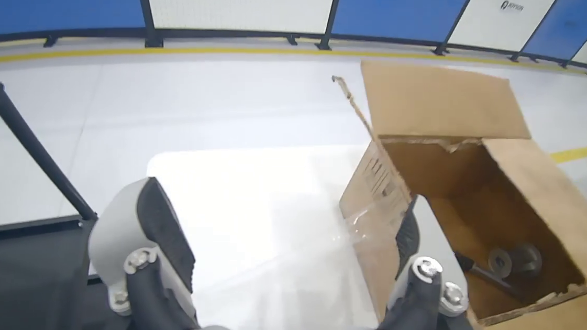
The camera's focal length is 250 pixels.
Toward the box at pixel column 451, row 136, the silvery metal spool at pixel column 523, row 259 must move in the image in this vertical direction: up.
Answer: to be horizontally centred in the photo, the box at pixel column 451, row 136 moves left.
